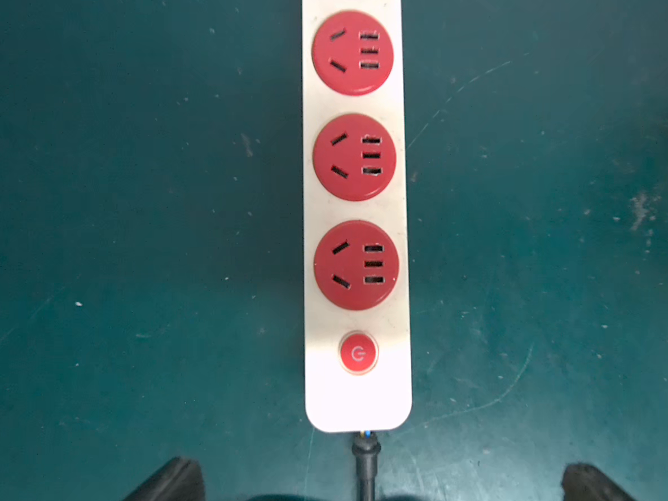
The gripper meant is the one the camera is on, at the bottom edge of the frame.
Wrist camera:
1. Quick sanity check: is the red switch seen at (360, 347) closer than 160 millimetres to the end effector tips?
Yes.
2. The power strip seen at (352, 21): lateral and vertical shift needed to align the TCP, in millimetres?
13 millimetres left; 103 millimetres up.
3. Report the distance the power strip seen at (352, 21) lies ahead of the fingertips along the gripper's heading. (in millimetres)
About 130 millimetres.
